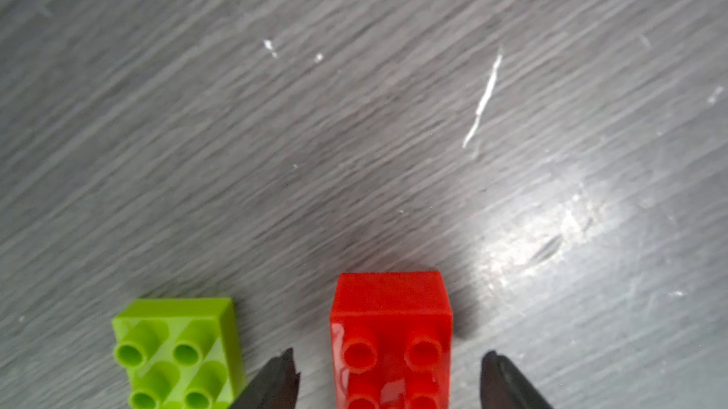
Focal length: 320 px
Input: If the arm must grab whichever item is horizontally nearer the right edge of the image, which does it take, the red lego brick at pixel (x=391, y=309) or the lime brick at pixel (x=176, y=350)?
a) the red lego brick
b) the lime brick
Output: a
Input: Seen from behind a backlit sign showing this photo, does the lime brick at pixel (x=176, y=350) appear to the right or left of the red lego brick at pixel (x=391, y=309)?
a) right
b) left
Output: a
